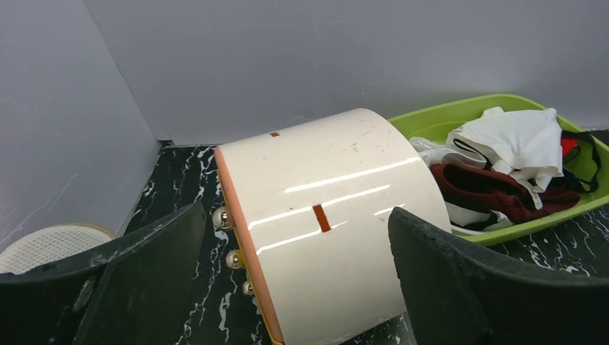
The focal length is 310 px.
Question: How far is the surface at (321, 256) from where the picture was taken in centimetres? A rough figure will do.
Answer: roughly 23 centimetres

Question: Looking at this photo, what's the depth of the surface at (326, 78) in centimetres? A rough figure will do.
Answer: roughly 60 centimetres

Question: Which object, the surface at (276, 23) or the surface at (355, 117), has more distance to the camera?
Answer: the surface at (276, 23)

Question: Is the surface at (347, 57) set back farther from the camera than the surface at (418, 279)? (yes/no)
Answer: yes

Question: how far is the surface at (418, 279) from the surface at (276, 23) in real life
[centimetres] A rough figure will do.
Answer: roughly 53 centimetres

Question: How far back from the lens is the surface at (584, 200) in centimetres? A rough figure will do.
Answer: roughly 49 centimetres

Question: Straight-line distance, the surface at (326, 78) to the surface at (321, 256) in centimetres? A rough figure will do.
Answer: roughly 45 centimetres

